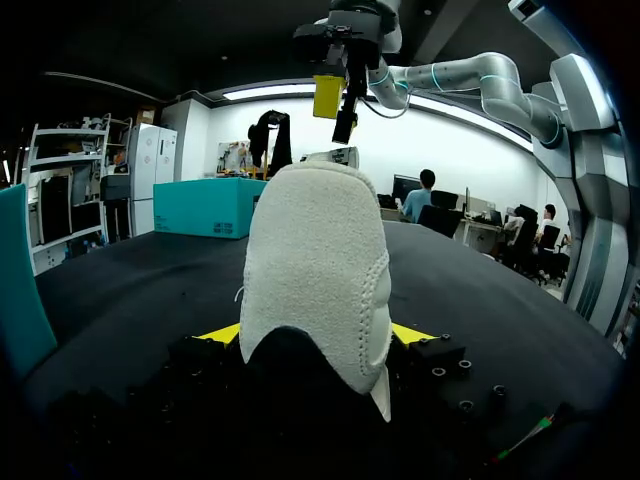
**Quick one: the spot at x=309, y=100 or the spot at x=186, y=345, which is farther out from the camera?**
The spot at x=309, y=100

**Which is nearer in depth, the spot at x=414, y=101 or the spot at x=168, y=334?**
The spot at x=168, y=334

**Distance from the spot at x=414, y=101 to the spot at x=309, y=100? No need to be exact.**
169 centimetres

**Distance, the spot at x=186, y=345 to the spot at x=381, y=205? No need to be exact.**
278 centimetres

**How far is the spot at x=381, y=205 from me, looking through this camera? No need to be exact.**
265 centimetres

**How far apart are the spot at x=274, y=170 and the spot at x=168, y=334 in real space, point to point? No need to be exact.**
248 centimetres

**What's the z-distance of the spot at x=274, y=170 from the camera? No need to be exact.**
238 centimetres

